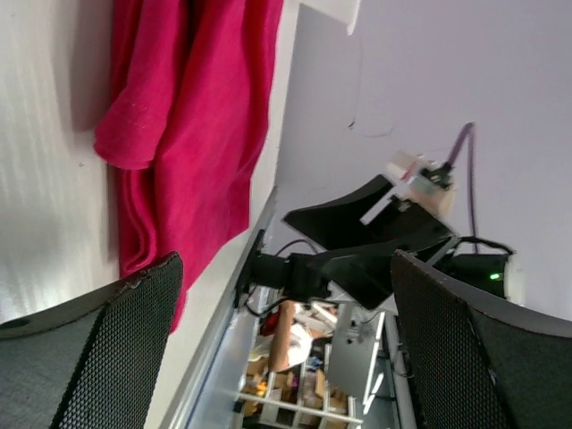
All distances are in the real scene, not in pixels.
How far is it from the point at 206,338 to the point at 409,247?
26.9cm

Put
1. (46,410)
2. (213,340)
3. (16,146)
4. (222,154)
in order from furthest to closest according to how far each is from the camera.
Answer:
1. (213,340)
2. (222,154)
3. (16,146)
4. (46,410)

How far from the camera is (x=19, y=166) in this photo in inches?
4.25

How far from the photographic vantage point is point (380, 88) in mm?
791

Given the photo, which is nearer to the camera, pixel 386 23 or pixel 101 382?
pixel 101 382

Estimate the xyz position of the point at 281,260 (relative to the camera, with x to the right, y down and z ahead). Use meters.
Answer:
(-0.013, 0.080, 0.647)

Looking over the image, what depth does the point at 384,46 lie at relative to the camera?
2.472ft

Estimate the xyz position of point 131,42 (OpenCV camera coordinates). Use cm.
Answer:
(-6.1, -6.8, 13.4)

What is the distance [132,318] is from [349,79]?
78.9cm

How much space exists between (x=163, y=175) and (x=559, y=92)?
89.9cm

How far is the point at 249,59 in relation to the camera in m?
0.214

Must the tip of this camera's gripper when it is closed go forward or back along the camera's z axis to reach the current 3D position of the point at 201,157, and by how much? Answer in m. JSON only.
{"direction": "forward", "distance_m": 0.052}

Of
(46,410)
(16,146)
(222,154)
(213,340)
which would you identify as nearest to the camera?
(46,410)

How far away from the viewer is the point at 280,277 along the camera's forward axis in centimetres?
63.1

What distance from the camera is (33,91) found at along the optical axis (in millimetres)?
108

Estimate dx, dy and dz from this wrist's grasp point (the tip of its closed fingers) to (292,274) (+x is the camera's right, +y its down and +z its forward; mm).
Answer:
(8, 86, 478)

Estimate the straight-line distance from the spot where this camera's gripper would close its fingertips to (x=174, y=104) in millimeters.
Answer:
82

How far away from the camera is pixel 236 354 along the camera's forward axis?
2.398ft

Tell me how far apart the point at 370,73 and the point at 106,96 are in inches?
29.08

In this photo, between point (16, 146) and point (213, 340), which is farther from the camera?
point (213, 340)

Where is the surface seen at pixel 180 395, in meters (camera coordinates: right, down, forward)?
(-0.112, 0.182, 0.355)

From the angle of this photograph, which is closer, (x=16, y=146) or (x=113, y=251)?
(x=16, y=146)

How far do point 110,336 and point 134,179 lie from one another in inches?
3.38

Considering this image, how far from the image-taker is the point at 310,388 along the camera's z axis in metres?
4.388

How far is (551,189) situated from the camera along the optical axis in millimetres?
833

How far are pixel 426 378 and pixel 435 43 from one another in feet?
2.627

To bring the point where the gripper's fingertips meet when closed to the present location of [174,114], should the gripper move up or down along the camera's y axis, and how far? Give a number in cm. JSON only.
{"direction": "up", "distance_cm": 6.3}
